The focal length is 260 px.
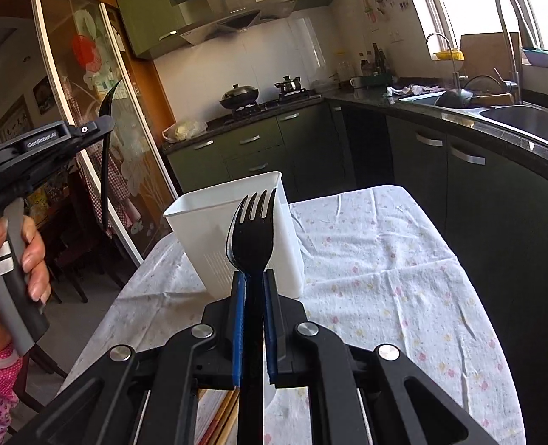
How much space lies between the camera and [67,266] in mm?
1543

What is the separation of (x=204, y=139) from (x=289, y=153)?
642mm

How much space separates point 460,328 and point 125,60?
225.9cm

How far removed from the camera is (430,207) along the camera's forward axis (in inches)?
32.17

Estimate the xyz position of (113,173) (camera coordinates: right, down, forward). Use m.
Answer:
(-0.850, -0.260, 1.192)

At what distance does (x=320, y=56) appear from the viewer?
203.1 cm

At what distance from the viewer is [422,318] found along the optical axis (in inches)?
9.71

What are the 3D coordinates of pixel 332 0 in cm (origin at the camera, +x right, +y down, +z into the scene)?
(57.8, -192.7, 163.2)

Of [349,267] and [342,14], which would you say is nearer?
[349,267]

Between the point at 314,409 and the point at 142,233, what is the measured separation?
148.4cm

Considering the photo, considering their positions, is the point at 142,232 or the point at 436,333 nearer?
the point at 436,333

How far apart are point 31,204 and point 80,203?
841 mm

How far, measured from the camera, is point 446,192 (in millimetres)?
683

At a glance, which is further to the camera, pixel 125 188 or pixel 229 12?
pixel 229 12

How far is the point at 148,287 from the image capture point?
0.452m

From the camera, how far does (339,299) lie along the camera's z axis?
31.4 cm

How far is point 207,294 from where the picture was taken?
0.390m
